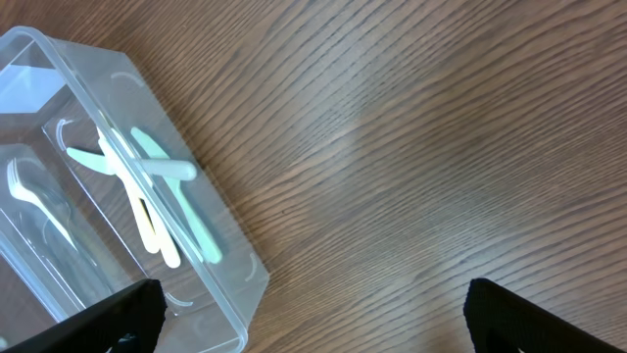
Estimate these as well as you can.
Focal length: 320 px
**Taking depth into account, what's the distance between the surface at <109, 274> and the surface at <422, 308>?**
About 40.2 cm

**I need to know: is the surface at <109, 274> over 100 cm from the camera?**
No

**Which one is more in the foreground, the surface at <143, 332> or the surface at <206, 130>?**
The surface at <143, 332>

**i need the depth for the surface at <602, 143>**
About 25.7 cm

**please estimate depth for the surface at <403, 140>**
About 29.3 cm

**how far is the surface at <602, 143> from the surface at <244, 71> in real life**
About 31.6 cm

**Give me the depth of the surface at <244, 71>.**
About 30.8 cm

